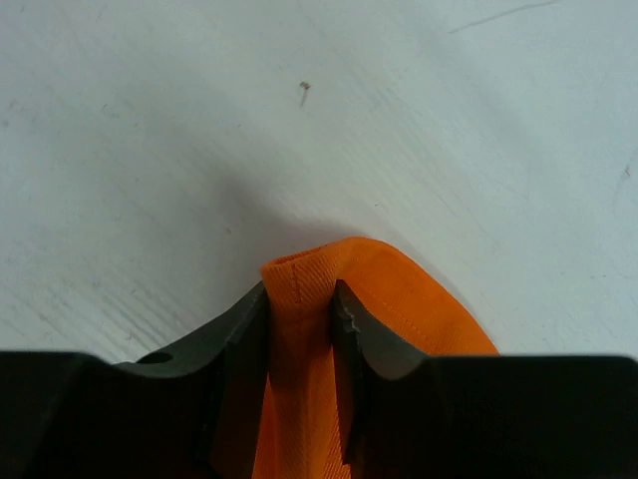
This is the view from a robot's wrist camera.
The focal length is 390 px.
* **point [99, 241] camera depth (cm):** 15.3
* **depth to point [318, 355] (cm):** 14.2
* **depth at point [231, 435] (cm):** 8.2
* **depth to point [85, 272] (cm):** 15.3
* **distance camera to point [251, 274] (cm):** 16.5
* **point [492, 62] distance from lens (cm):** 18.7
